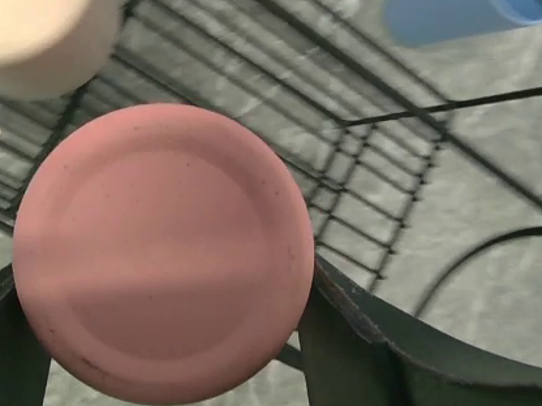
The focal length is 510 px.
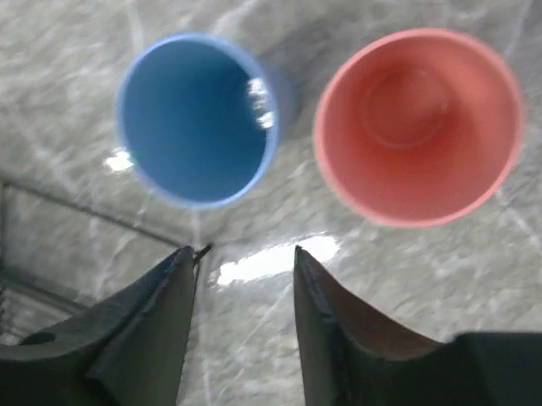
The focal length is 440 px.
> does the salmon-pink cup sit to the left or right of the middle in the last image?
right
